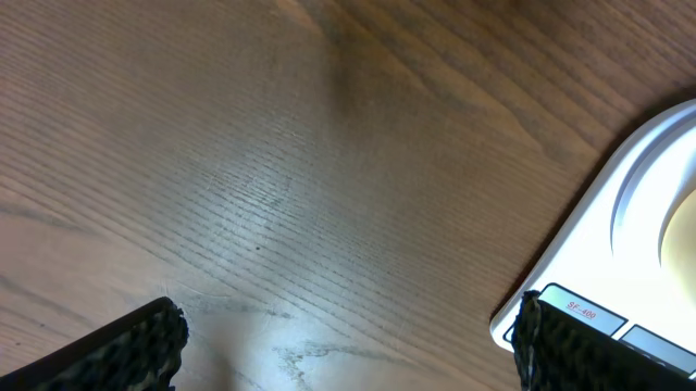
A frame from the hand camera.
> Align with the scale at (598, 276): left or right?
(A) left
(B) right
(B)
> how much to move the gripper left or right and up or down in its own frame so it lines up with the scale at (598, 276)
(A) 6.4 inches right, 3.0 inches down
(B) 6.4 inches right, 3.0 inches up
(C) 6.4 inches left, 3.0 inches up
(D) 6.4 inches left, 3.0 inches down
(A)
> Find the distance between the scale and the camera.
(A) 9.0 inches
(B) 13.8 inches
(A)
